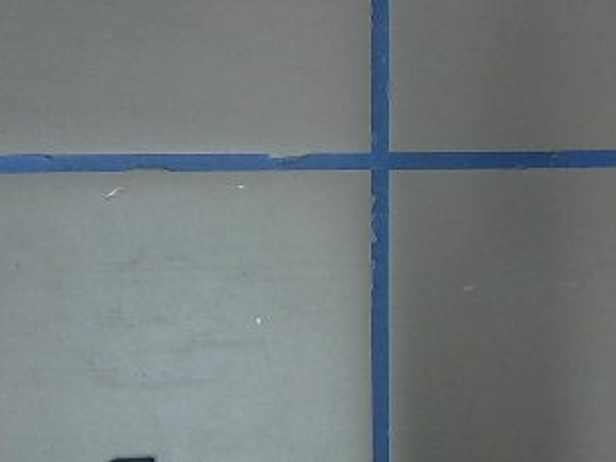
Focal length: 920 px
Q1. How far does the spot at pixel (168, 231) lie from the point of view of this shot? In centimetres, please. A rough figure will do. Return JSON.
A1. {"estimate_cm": 53}

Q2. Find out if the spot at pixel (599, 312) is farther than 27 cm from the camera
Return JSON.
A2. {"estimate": true}

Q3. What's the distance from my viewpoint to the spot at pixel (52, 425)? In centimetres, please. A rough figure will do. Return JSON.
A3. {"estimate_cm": 54}

